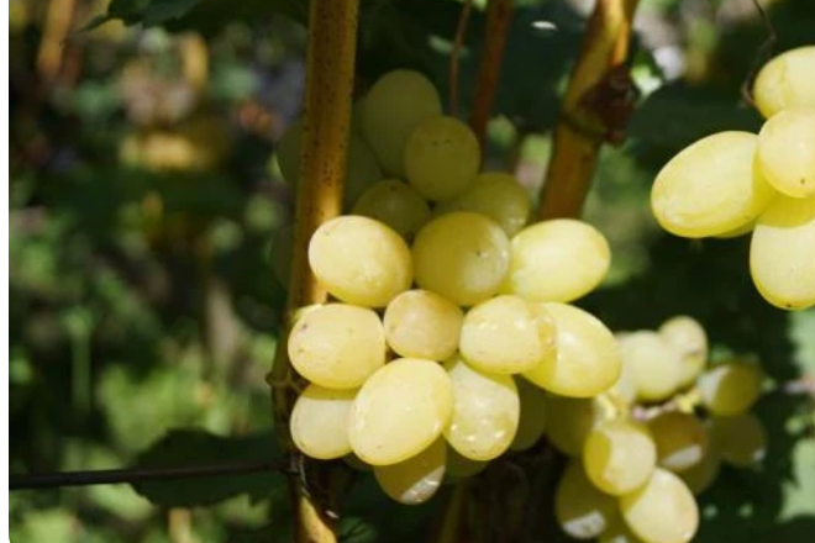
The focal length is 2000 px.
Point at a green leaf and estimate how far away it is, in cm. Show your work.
Location: (204, 454)
Opposite edges: (133, 484), (280, 457)
Size in the image = √((280 - 133)² + (484 - 457)²) = 149 px
Physical size ≈ 4.8 cm
Distance from the camera = focal length · physical size / size in the image = 2000 · 4.8 / 149 = 64.4 cm
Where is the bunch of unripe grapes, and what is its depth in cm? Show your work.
Location: (441, 304)
Opposite edges: (426, 78), (434, 493)
Size in the image = √((434 - 426)² + (493 - 78)²) = 415 px
Physical size ≈ 10.5 cm
Distance from the camera = focal length · physical size / size in the image = 2000 · 10.5 / 415 = 50.6 cm
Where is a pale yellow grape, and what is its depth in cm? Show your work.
Location: (711, 186)
Opposite edges: (657, 220), (757, 153)
Size in the image = √((757 - 657)² + (220 - 153)²) = 120 px
Physical size ≈ 2.9 cm
Distance from the camera = focal length · physical size / size in the image = 2000 · 2.9 / 120 = 48.3 cm
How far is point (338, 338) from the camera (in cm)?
49.0
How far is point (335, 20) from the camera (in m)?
0.488
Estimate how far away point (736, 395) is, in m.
0.620
